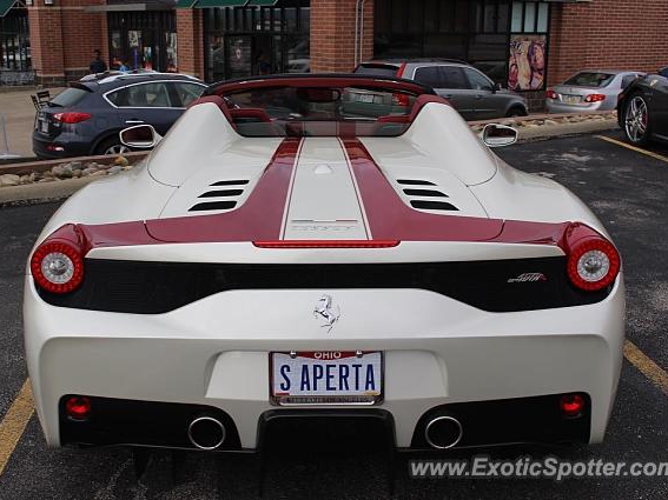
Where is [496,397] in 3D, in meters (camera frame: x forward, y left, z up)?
(2.47, -0.51, -0.46)

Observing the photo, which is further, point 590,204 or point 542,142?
point 542,142

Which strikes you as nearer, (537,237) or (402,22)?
(537,237)

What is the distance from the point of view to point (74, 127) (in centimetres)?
1037

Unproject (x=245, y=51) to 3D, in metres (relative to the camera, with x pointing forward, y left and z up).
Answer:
(21.03, 2.37, 5.34)

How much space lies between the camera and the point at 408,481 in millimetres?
3019

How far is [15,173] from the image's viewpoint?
8.91 meters

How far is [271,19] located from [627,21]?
9.69m

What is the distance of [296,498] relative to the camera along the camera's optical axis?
289 cm

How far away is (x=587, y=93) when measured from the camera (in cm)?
1589

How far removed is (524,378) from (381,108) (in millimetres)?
7458

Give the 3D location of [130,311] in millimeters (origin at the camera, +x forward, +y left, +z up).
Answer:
(2463, 642, -193)

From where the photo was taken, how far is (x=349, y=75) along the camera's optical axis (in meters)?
4.37

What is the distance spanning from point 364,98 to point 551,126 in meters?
3.48

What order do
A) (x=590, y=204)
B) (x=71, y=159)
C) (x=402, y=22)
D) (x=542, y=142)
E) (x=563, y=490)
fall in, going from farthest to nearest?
1. (x=402, y=22)
2. (x=542, y=142)
3. (x=71, y=159)
4. (x=590, y=204)
5. (x=563, y=490)

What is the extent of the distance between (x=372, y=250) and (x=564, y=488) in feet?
4.33

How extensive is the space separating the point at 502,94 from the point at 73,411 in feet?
44.5

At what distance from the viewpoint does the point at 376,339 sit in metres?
2.35

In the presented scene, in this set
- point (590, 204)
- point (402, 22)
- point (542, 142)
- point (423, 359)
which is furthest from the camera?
point (402, 22)

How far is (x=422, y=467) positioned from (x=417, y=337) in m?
0.92

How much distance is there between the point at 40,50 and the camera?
27670mm

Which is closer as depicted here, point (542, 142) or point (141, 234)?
point (141, 234)

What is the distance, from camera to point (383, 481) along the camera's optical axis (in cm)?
301
